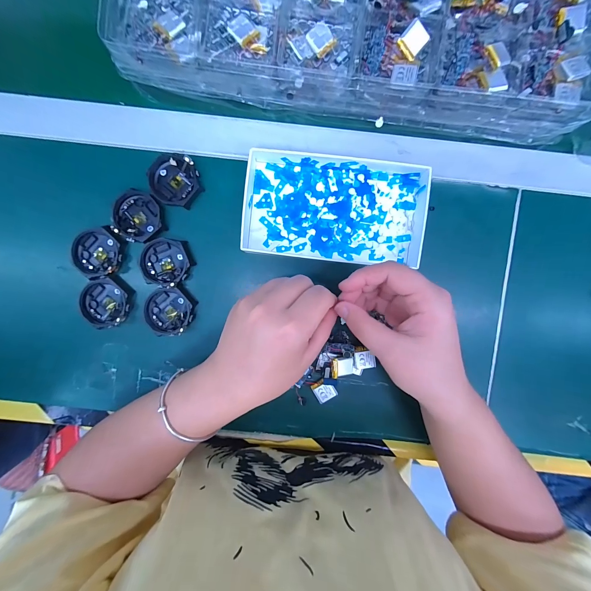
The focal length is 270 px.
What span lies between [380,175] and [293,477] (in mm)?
305

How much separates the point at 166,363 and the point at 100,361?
7.3 cm

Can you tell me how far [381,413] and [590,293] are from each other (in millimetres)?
273

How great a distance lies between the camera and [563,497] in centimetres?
48.6

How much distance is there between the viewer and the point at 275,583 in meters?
0.17

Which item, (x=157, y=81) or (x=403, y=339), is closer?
(x=403, y=339)

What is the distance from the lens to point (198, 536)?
0.18 metres

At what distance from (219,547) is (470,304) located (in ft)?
1.02

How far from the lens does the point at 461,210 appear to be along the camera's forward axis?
289mm

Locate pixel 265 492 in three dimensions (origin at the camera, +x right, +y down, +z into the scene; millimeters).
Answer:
(-25, 165, 229)

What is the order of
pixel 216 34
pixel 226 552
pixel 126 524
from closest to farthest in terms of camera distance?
pixel 226 552, pixel 126 524, pixel 216 34

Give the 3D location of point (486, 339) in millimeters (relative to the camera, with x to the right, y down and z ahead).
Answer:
(207, 48, 297)

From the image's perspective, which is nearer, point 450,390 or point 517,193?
point 450,390

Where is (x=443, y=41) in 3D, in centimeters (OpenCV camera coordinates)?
(13.0, -22.3, 24.0)

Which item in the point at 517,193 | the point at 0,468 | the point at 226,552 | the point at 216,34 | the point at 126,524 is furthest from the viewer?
the point at 0,468

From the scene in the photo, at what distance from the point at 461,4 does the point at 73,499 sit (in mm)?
531

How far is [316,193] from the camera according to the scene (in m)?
0.28

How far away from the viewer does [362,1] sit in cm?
24.9

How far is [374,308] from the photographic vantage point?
253 millimetres

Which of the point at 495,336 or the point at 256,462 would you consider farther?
the point at 495,336

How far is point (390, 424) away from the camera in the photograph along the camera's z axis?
0.30 meters

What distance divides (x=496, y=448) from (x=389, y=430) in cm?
10.0

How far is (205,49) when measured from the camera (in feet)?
0.81
